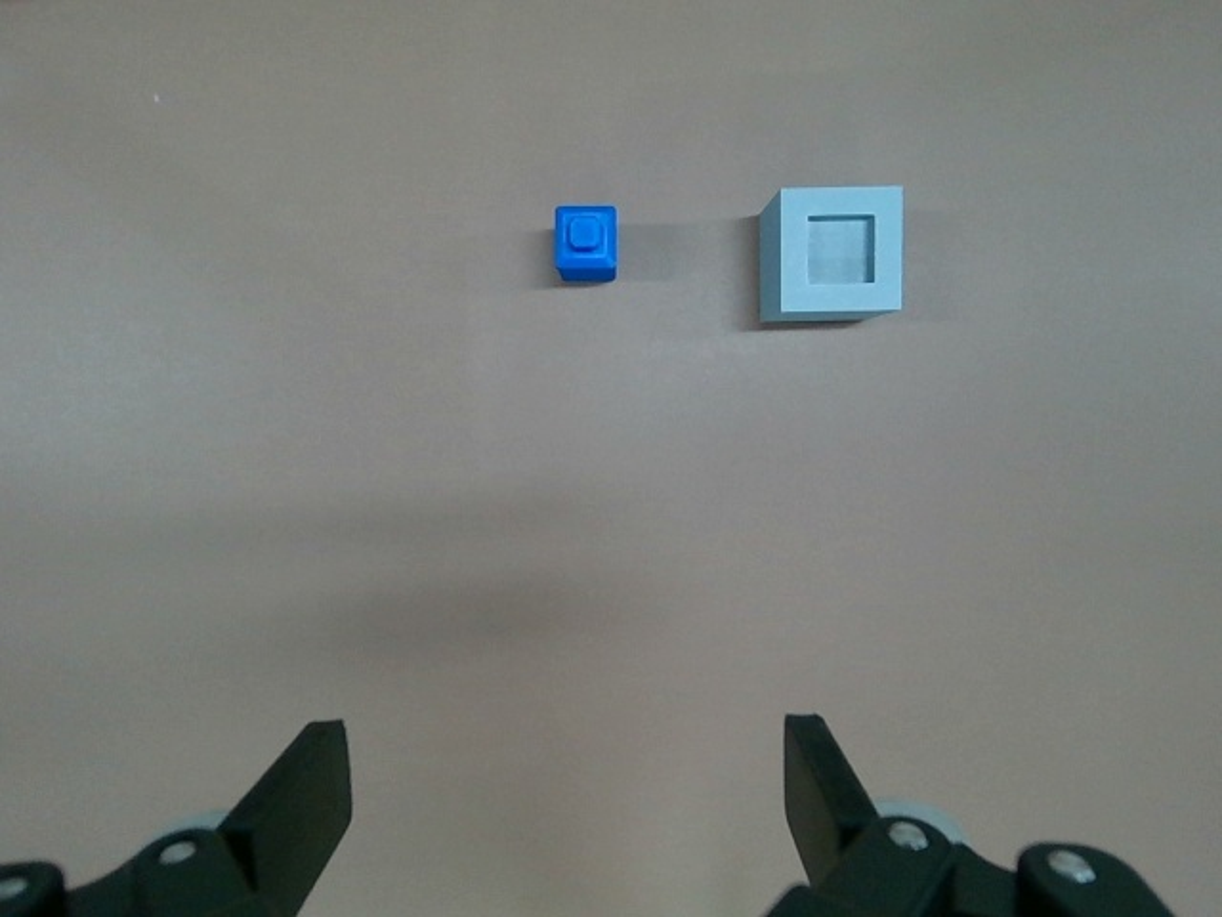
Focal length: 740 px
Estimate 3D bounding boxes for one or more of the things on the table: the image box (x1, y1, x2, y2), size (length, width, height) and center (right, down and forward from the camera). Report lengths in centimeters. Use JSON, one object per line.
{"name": "small blue block", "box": [554, 204, 617, 283], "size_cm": [4.9, 4.4, 7.5], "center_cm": [-2.0, -16.7, 58.3]}
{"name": "light blue square block", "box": [760, 185, 903, 323], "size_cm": [9.7, 9.6, 8.1], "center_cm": [16.6, -15.5, 58.0]}

